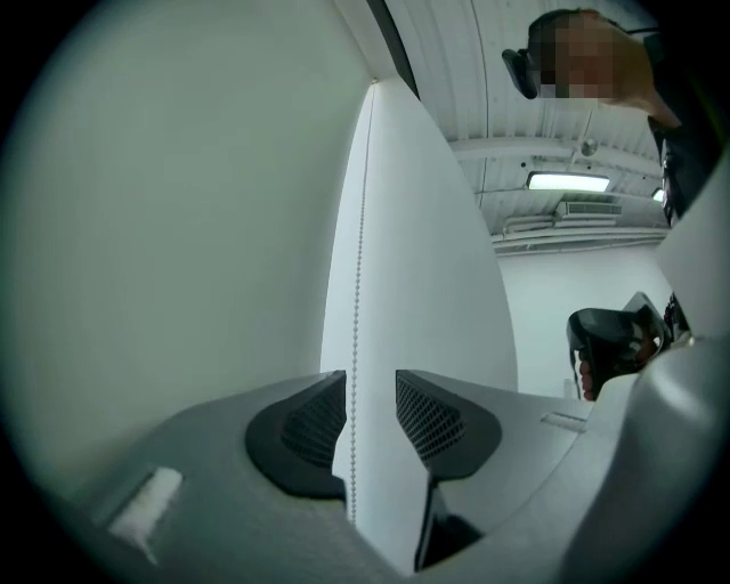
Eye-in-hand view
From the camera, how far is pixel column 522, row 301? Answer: approx. 1.87 m
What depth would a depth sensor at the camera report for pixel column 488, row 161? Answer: approx. 1.28 m
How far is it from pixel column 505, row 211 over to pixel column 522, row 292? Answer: approx. 1.13 m
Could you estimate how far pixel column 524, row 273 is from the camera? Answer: approx. 1.94 m
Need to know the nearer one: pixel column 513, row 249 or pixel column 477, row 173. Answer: pixel column 477, row 173
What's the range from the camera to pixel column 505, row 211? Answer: approx. 1.80 m
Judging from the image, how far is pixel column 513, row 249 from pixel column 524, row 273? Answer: approx. 0.38 m
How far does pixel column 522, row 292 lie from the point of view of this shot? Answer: approx. 1.90 m
